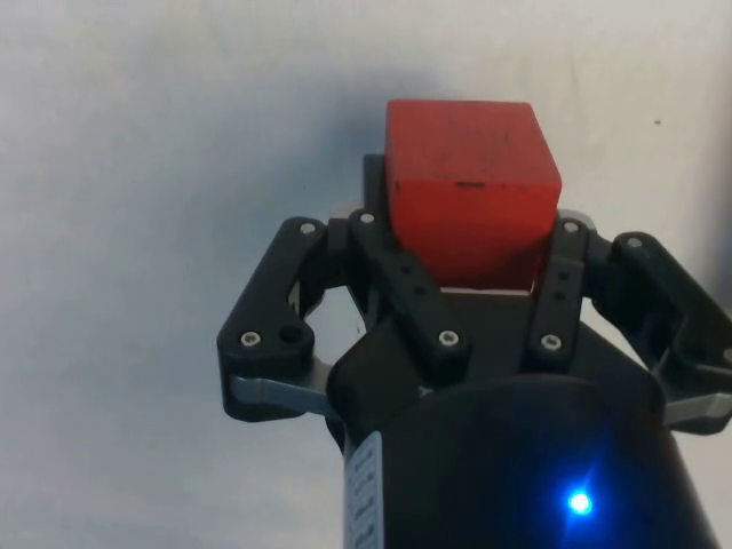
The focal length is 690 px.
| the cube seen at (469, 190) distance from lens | 6.6 in |
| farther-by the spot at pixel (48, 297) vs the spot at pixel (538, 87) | 2.5 in |
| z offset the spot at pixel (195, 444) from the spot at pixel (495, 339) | 11.9 in |
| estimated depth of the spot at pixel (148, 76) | 11.1 in |
